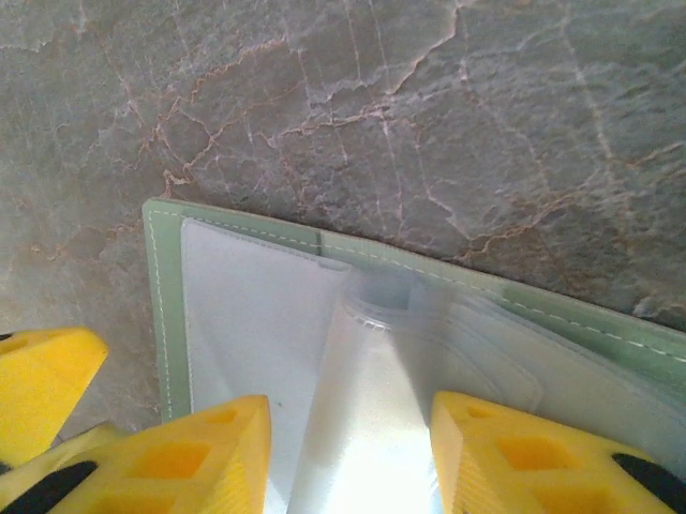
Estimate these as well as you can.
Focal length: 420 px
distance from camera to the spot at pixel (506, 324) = 7.8 centimeters
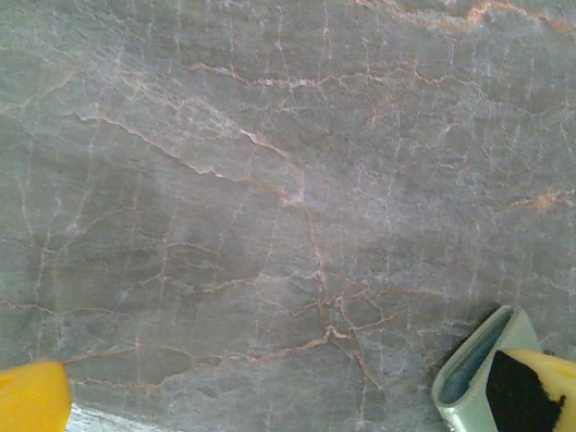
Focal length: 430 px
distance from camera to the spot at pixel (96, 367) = 17.0 centimeters
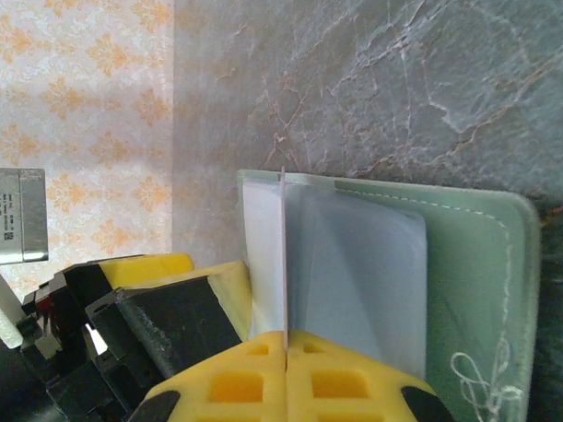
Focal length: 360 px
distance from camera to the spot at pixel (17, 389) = 15.3 centimeters
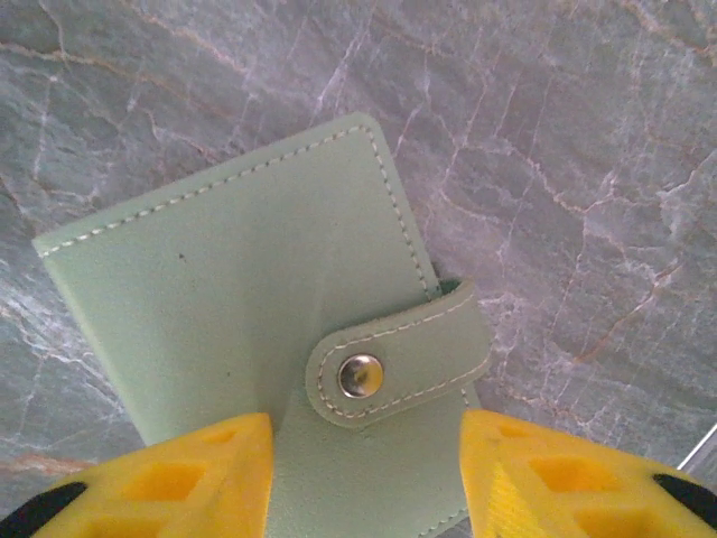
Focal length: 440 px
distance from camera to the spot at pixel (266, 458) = 8.8 centimeters
